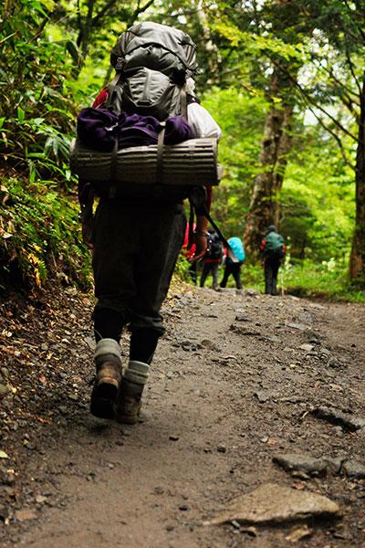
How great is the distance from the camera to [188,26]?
53.0 feet

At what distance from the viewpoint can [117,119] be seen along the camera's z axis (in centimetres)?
280

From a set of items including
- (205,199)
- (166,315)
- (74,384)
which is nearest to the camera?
(205,199)

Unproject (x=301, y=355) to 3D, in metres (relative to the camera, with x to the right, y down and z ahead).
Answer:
(1.26, 0.86, 5.69)

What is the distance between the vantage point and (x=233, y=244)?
47.0ft

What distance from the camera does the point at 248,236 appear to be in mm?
19281

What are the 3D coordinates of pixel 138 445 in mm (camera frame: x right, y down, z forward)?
(-242, 936, 2943)

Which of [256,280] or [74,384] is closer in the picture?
[74,384]

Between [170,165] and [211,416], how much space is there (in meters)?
1.73

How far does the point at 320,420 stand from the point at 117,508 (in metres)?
1.88

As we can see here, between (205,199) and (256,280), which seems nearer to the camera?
(205,199)

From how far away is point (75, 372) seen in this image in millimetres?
3908

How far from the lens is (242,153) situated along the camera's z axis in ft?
66.4

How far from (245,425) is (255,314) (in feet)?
14.2

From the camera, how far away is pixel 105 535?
83.8 inches

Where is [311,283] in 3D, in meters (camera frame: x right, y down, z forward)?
(4.15, 0.31, 17.27)

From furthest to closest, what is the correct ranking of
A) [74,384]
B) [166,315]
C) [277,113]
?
[277,113] → [166,315] → [74,384]

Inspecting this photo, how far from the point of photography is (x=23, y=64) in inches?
244

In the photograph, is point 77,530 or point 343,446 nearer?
point 77,530

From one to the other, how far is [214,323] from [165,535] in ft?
15.0

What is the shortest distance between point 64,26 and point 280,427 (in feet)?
33.5

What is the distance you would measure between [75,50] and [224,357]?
4734 millimetres

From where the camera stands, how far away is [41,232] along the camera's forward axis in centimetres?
510
